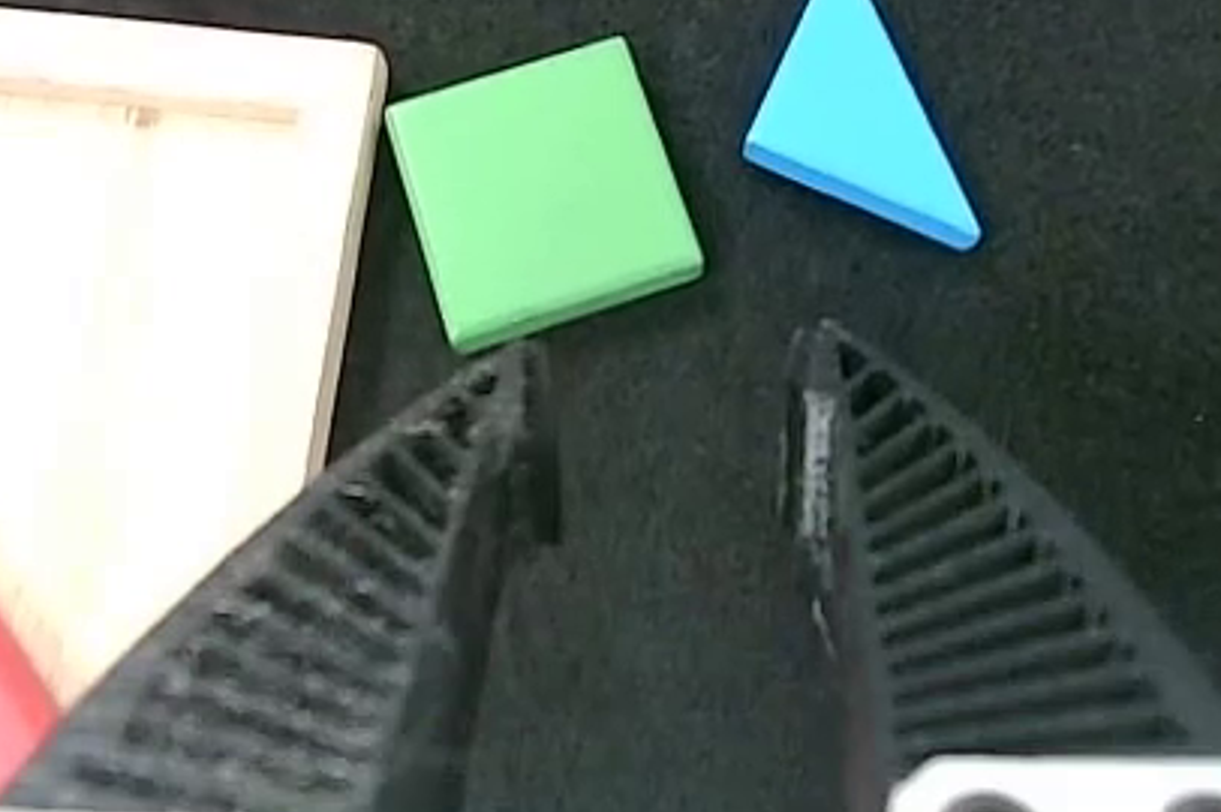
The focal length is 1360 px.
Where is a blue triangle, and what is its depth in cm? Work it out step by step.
Location: (840, 124)
Opposite edges: (756, 165), (913, 90)
Span in pixels = √((913 - 756)² + (165 - 90)²) = 174 px
Real span ≈ 2.4 cm
Distance from the camera = focal length · real span / span in pixels = 1360 · 2.4 / 174 = 18.8 cm
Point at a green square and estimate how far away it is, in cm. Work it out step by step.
Location: (551, 221)
Opposite edges: (503, 69), (580, 313)
Span in pixels = √((580 - 503)² + (313 - 69)²) = 256 px
Real span ≈ 3.6 cm
Distance from the camera = focal length · real span / span in pixels = 1360 · 3.6 / 256 = 19.1 cm
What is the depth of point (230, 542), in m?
0.178
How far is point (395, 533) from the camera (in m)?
0.111
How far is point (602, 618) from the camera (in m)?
0.175
